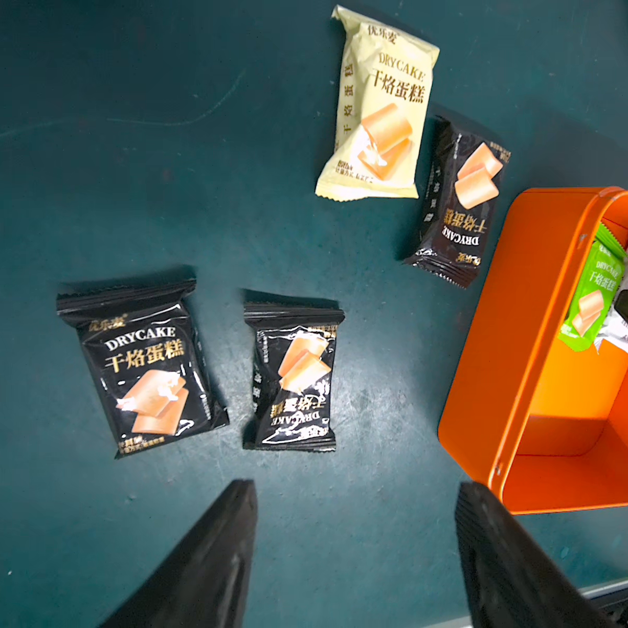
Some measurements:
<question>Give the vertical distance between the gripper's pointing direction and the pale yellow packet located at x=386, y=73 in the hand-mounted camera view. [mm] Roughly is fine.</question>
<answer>Up 104 mm</answer>
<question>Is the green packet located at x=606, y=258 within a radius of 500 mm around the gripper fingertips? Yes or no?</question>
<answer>Yes</answer>
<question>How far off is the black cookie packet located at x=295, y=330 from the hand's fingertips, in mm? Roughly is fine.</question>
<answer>97 mm</answer>
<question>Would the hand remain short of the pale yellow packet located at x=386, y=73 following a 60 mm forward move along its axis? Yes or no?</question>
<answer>Yes</answer>
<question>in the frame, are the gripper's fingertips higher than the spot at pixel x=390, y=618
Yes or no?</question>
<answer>Yes</answer>
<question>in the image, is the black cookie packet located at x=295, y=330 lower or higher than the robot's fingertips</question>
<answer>Higher</answer>
